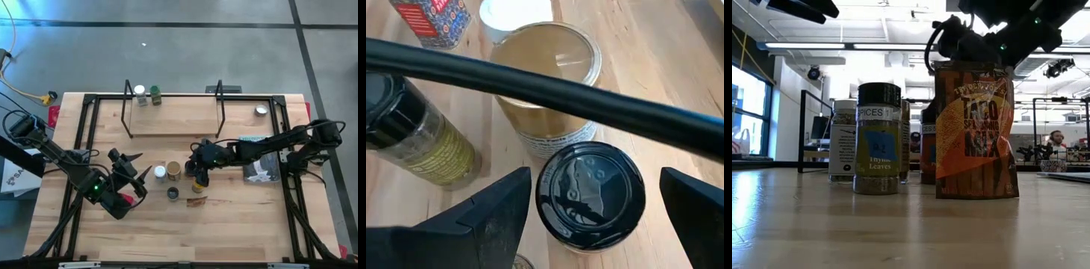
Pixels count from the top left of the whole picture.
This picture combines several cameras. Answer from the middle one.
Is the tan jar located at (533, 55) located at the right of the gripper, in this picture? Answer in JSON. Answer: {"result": false}
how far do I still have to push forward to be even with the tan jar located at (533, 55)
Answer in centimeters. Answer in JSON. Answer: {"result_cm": 3.5}
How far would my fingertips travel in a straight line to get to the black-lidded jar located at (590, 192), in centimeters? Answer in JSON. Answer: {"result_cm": 1.5}
